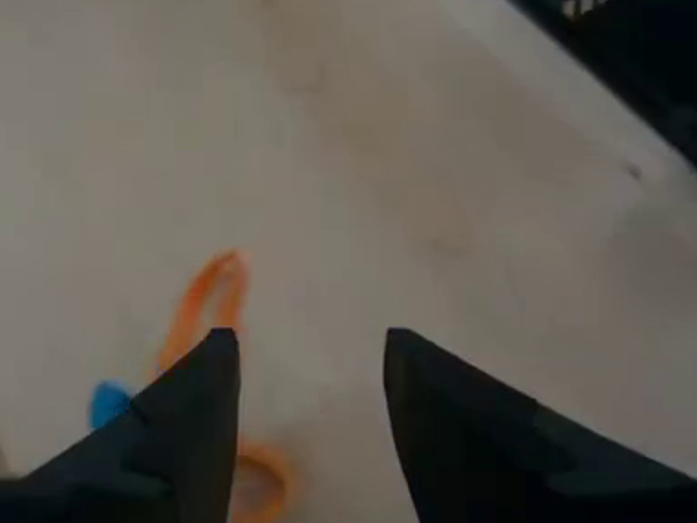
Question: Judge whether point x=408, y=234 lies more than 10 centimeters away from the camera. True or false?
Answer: True.

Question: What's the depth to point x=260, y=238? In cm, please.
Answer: 18.0 centimeters.

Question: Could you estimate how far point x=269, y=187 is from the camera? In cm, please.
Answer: 19.0 centimeters.

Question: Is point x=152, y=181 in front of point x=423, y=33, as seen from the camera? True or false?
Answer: True.

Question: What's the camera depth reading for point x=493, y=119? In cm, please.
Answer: 22.9 centimeters.

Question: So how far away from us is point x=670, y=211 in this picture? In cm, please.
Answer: 22.5 centimeters.

